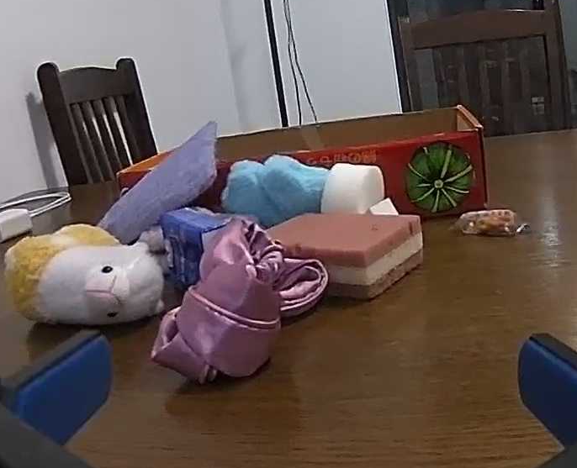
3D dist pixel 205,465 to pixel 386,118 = 555 millimeters.
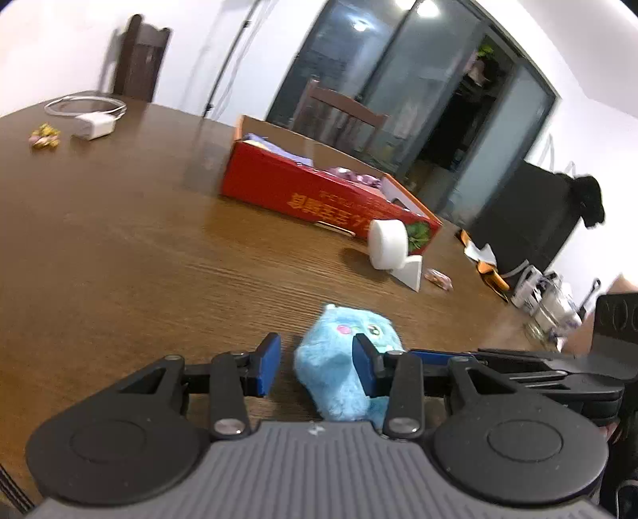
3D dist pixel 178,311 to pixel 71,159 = 265 millimeters.
